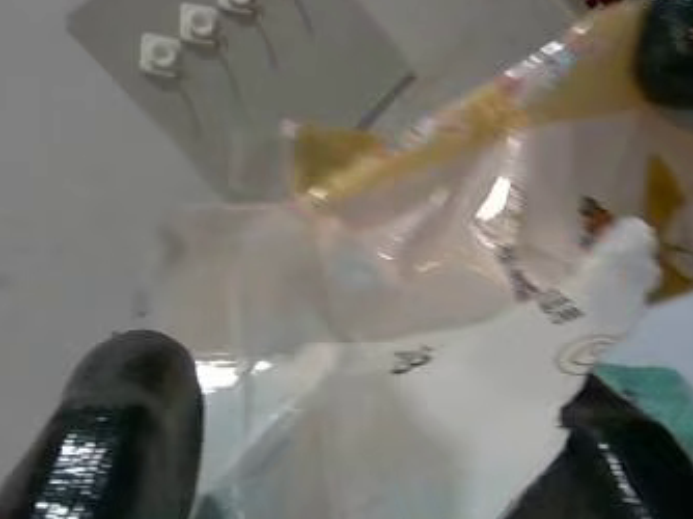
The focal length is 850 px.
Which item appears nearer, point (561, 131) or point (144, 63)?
point (561, 131)

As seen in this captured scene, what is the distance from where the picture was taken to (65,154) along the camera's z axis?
84.9cm

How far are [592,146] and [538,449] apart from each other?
0.075 metres

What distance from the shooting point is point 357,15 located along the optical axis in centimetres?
100.4

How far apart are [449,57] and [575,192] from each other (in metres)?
0.946

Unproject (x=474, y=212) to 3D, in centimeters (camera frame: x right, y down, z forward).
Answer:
(2.1, -0.8, 14.6)

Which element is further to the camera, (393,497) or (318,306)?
(318,306)

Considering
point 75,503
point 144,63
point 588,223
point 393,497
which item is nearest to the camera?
point 75,503

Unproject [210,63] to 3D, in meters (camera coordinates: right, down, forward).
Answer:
(-0.148, -0.211, 0.915)

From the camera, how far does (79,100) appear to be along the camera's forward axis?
859 mm

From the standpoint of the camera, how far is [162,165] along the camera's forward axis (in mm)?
878

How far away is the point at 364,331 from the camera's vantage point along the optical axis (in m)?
0.141

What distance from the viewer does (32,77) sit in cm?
84.8

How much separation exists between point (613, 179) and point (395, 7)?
36.73 inches

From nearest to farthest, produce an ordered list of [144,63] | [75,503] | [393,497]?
[75,503] < [393,497] < [144,63]

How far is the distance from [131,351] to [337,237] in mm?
70

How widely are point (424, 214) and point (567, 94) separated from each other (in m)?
0.031

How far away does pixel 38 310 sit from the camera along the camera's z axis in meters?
0.825

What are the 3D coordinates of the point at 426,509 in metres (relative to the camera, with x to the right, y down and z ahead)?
(0.007, 0.024, 0.079)

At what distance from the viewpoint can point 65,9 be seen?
0.866 metres

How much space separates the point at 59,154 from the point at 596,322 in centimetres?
83.0

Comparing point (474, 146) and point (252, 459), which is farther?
point (474, 146)

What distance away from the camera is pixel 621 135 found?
0.457ft
